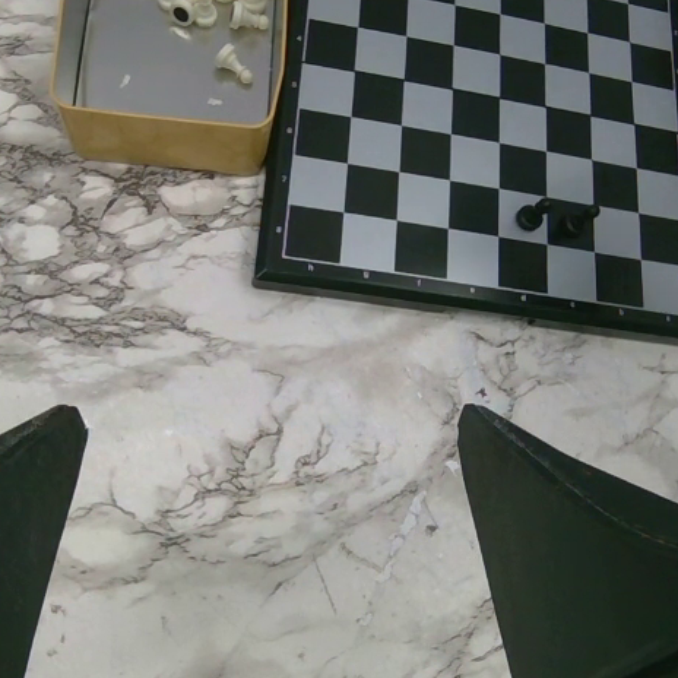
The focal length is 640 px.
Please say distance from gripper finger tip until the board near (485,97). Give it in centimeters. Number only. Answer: 32.8
